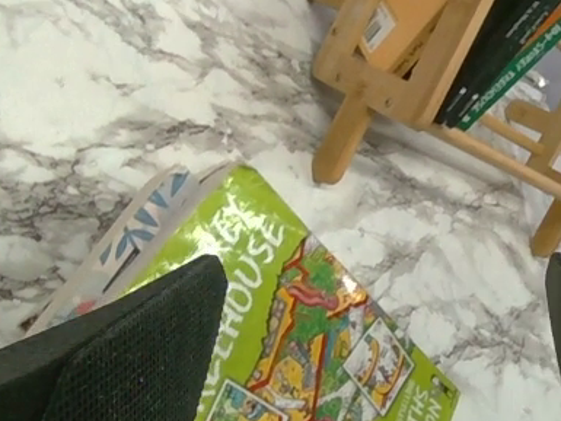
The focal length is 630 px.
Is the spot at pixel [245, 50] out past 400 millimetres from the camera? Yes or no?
Yes.
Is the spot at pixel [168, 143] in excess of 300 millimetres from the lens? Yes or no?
Yes.
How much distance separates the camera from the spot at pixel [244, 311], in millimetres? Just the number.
309
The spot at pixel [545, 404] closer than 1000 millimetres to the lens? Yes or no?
Yes.
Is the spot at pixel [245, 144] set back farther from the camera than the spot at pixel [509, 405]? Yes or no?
No.
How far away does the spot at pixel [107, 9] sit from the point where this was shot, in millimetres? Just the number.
437
